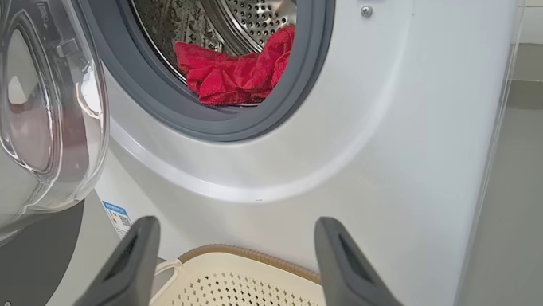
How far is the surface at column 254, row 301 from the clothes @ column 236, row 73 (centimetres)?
They're about 33.1 centimetres apart.
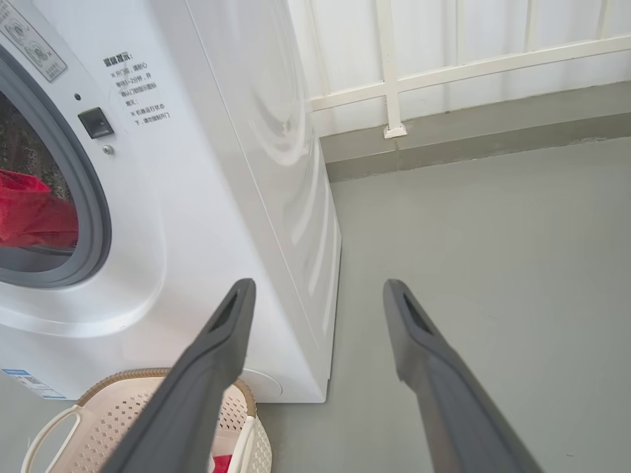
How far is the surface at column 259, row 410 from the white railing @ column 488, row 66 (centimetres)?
They're about 116.3 centimetres apart.
